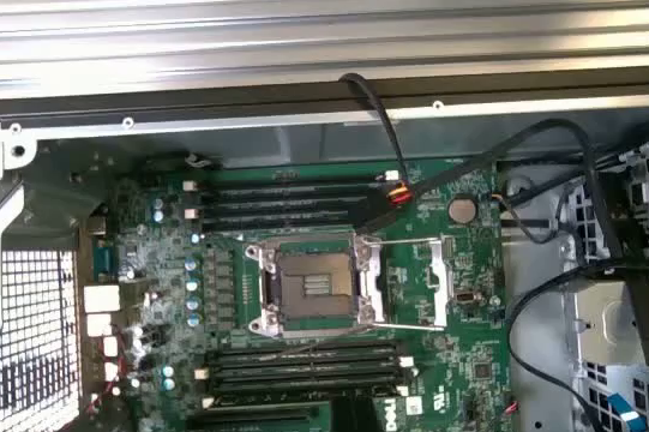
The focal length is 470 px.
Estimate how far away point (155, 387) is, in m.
0.352
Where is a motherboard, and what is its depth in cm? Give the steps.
Pixel: (269, 311)
Opposite edges: (124, 318), (504, 310)
Size in the image = √((504 - 124)² + (318 - 310)²) = 380 px
Actual size ≈ 28.6 cm
Distance from the camera = focal length · actual size / size in the image = 470 · 28.6 / 380 = 35.4 cm
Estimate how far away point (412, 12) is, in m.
0.388
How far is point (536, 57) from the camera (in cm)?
38.6
